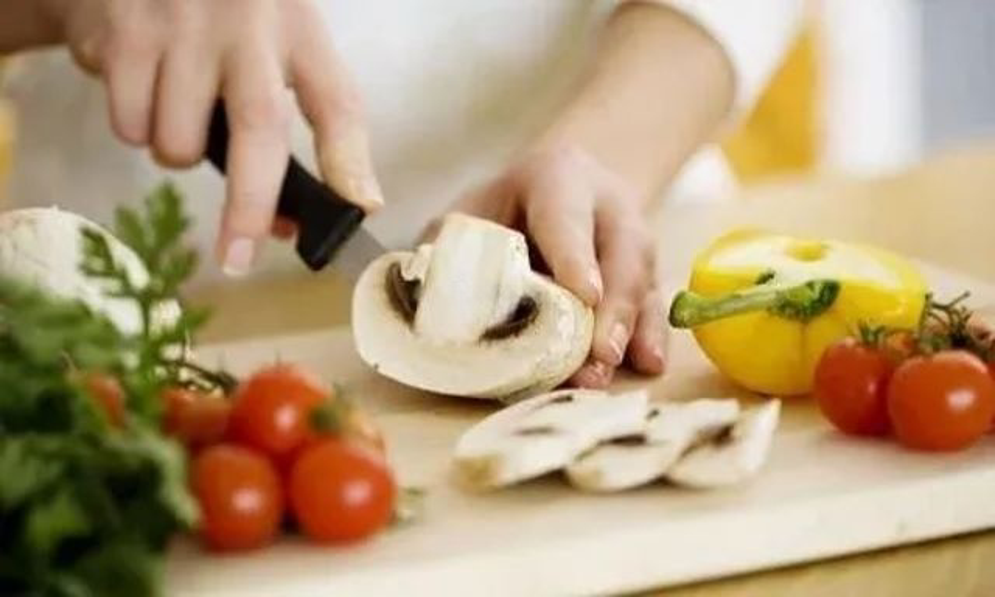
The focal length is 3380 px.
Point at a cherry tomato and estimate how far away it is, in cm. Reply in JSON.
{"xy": [237, 498], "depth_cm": 101.5}
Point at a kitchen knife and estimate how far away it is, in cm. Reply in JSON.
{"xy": [310, 212], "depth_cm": 119.1}
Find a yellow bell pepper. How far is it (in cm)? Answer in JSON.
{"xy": [792, 305], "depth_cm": 117.4}
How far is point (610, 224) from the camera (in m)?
1.246
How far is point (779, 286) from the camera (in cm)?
117.7
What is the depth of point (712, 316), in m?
1.169
